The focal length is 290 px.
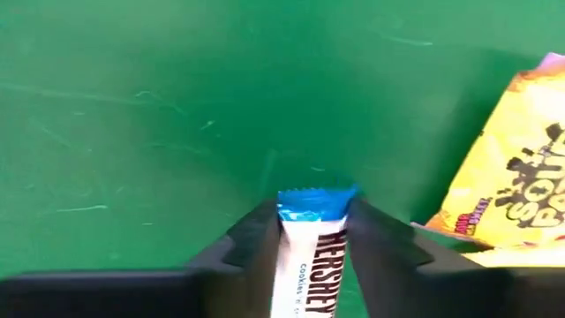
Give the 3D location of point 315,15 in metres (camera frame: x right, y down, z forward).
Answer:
(0.008, -0.038, 0.076)

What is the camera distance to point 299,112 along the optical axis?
0.086 m

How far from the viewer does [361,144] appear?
0.300 ft

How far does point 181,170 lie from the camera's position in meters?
0.093

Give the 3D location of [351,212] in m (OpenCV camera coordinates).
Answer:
(0.021, 0.017, 0.093)

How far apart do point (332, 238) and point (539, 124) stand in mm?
71

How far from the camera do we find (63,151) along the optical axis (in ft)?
0.290

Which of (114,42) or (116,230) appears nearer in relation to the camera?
(114,42)

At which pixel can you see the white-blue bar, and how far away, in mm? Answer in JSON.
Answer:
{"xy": [311, 257], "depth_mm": 99}

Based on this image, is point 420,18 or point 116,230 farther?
point 116,230

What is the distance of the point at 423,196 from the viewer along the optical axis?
0.101 m

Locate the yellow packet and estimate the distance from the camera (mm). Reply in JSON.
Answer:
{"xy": [516, 177], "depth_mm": 91}

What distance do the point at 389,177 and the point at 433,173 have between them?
1.5cm

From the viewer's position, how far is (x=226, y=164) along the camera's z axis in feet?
0.304

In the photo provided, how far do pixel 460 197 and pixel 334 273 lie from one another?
51 millimetres

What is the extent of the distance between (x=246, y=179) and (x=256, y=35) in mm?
44

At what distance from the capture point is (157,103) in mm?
84

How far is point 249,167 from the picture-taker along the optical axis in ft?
0.306
